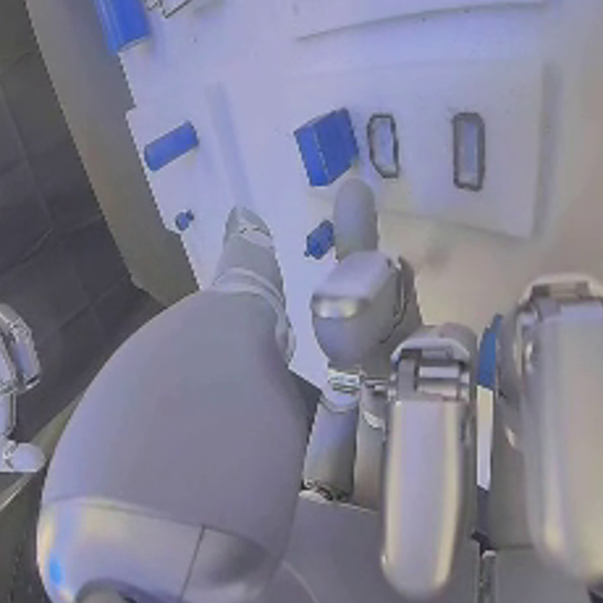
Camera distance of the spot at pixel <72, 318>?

About 107.7 centimetres.

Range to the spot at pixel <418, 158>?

About 13.4 centimetres.

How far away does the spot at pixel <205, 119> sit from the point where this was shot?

About 21.2 centimetres.

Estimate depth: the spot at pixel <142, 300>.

About 131.7 centimetres.

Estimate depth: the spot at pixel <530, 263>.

About 12.6 centimetres.

